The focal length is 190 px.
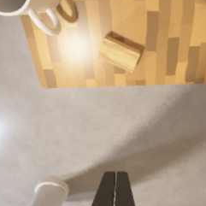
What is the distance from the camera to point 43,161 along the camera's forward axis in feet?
1.655

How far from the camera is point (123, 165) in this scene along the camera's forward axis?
48.5cm

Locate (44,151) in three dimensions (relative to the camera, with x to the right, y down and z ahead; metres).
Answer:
(-0.145, 0.125, 0.489)

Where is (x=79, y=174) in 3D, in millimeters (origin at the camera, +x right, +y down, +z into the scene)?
(-66, 199, 515)

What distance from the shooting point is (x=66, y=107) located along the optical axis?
0.426 m

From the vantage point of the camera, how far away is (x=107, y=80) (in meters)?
0.388

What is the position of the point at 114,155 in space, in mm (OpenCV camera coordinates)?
(31, 134, 472)

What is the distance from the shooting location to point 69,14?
0.348 meters

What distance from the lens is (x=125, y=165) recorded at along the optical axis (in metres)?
0.484

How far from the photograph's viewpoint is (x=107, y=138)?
45.2 cm

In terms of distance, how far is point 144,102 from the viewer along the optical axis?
40.0cm

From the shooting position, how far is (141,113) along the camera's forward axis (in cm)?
41.2
